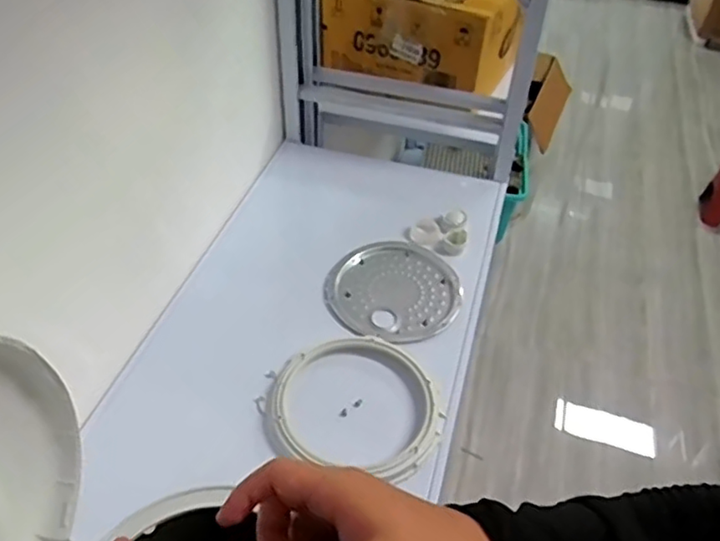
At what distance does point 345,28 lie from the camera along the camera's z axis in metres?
1.23

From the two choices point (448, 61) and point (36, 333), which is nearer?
point (36, 333)

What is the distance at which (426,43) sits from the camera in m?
1.16

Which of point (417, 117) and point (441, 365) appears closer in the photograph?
point (441, 365)

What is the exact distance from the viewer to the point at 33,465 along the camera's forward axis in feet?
1.42

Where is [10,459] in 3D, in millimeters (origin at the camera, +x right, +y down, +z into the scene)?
(-232, 126, 416)

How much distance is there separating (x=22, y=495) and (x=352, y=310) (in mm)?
499

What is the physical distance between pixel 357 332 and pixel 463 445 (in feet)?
3.55

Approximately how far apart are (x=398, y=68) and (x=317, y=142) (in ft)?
0.70

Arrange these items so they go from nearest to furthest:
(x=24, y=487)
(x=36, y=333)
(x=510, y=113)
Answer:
(x=24, y=487)
(x=36, y=333)
(x=510, y=113)

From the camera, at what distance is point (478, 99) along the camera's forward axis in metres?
1.12

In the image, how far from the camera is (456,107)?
44.02 inches

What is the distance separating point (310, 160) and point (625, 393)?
1.54m

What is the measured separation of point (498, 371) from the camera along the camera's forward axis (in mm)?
1969

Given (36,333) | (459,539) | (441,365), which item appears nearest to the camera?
(459,539)

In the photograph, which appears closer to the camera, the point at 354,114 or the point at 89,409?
the point at 89,409

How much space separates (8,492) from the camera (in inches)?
16.44

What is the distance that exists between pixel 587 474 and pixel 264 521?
187.4cm

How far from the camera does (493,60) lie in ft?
4.18

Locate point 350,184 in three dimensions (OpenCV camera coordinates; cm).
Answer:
(-1.7, -15.8, 114.6)

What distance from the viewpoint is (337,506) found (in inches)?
13.66

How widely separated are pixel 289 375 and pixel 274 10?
59.8 centimetres

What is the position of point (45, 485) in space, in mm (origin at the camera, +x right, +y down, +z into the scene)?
(-219, 150, 437)
